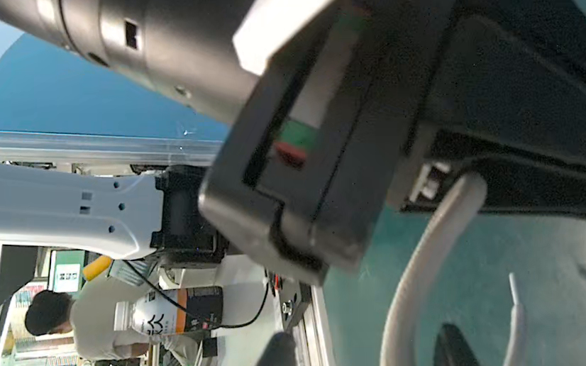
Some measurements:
Input: Distance of pixel (31,7) from the lens?
Output: 108 millimetres
Input: Determine whether pixel (186,20) or pixel (74,242) is closer to the camera.
Output: pixel (186,20)
Input: Judge whether pixel (411,89) lies more than 200 millimetres away from the camera. (yes/no)
Output: no
